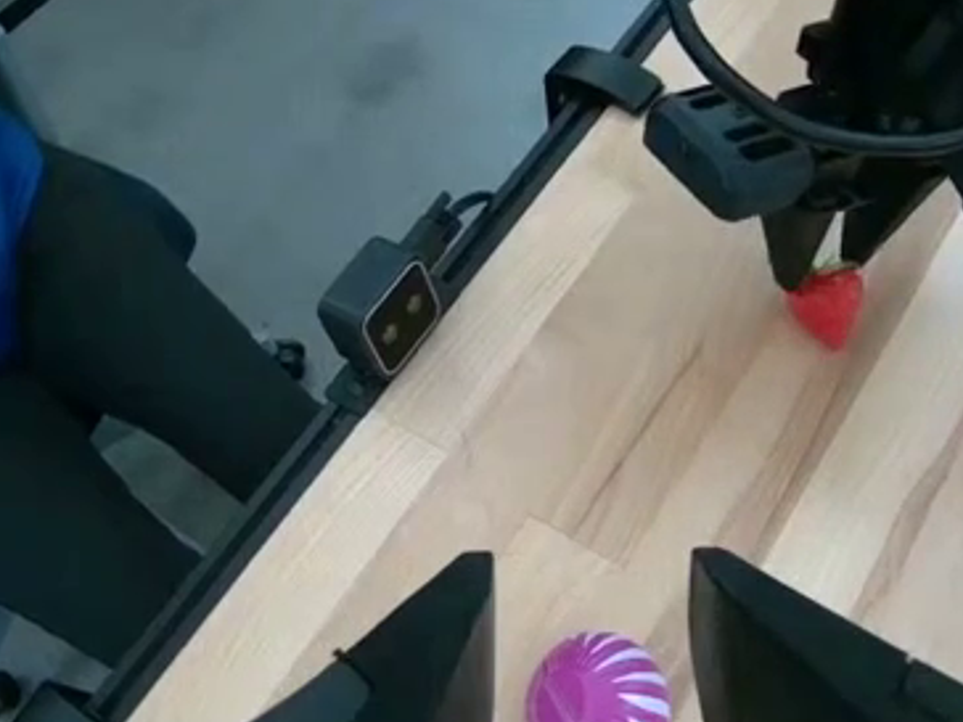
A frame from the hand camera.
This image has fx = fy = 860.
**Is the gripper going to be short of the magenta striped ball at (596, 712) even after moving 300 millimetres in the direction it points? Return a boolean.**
false

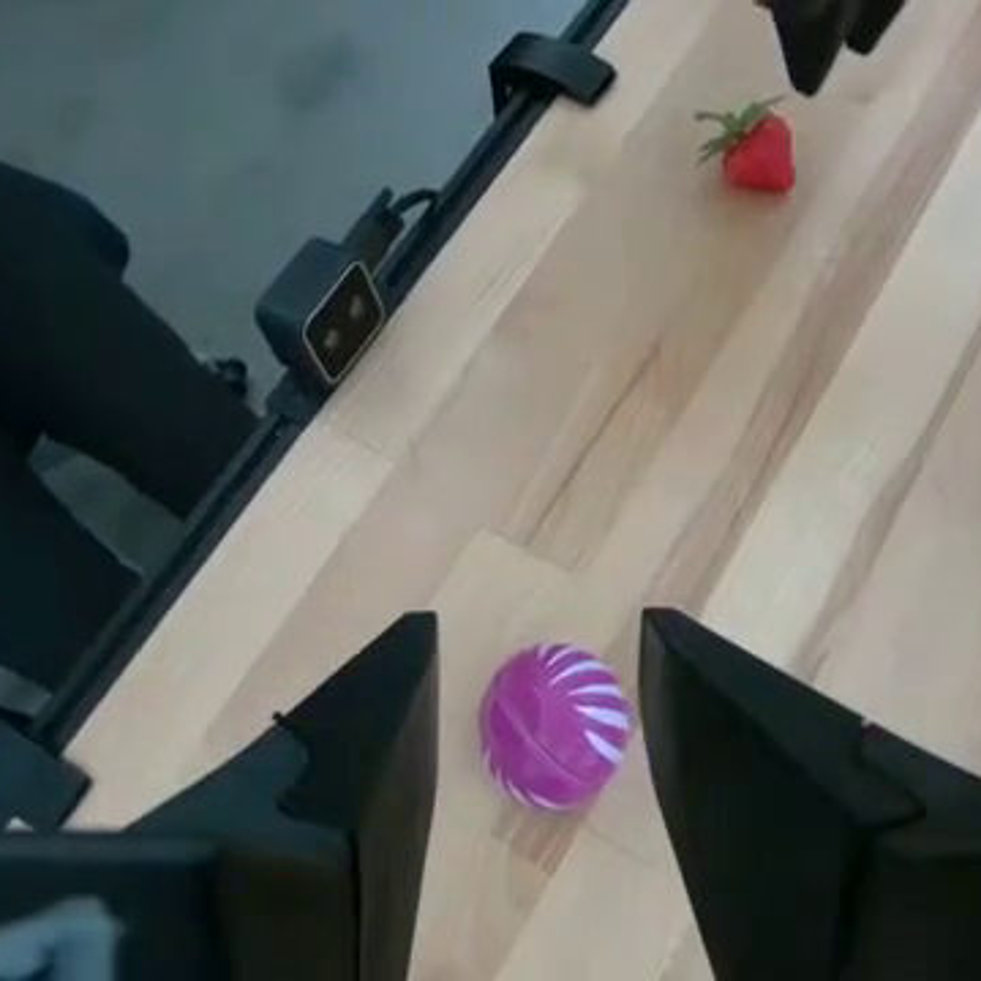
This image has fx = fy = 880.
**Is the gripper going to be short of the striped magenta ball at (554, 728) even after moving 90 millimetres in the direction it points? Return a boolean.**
true

